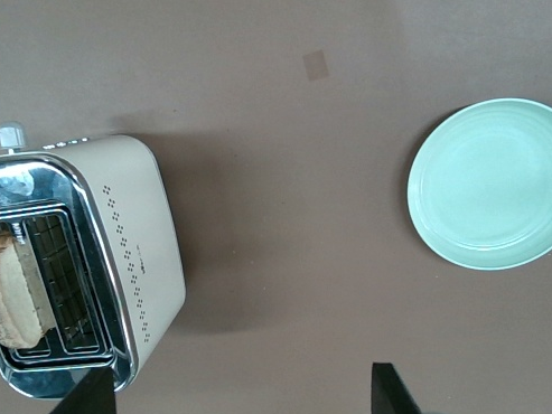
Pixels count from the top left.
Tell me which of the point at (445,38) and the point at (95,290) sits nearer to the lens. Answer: The point at (95,290)
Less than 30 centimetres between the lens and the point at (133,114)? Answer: No
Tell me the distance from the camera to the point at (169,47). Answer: About 50.9 centimetres
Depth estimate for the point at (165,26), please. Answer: About 50.3 centimetres
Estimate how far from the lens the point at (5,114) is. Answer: About 55.0 centimetres
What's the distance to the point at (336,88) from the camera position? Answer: About 50.2 centimetres
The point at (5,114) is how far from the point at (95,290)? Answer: About 30.7 centimetres
